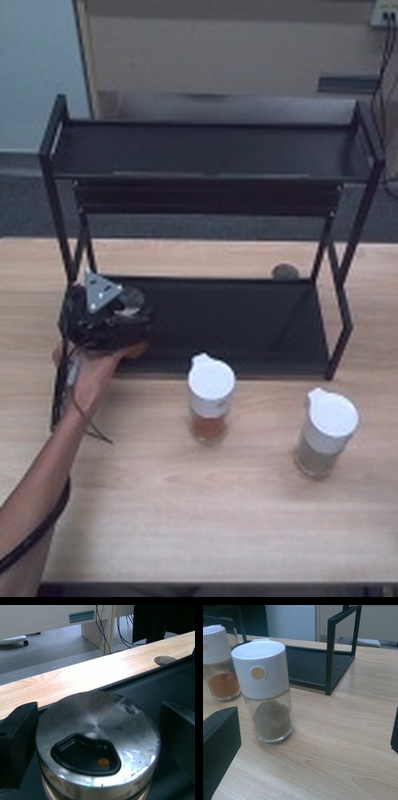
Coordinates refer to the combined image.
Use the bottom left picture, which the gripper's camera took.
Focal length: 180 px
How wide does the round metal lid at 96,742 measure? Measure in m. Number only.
0.052
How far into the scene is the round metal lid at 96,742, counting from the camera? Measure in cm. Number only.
7.3
